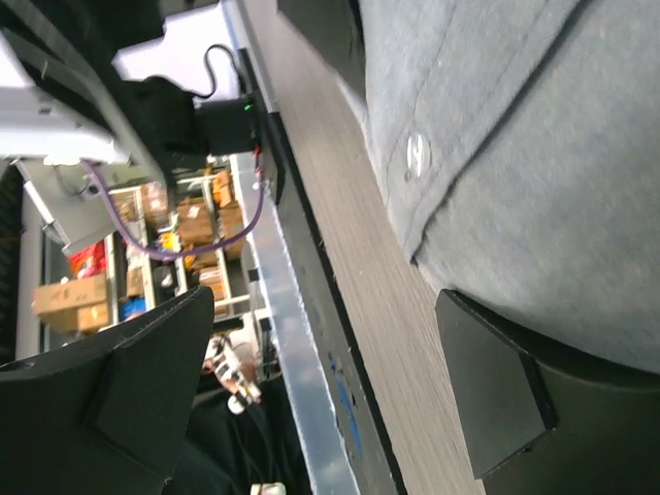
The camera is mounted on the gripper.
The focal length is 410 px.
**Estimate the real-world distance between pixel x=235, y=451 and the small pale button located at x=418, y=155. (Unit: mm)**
About 1001 mm.

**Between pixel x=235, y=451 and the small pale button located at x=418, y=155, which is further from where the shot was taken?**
Pixel x=235, y=451.

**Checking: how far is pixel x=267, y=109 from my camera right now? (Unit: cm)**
About 42 cm.

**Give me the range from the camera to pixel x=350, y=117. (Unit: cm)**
About 21 cm.

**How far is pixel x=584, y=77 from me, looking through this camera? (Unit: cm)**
About 7 cm.

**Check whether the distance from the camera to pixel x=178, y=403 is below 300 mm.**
Yep.

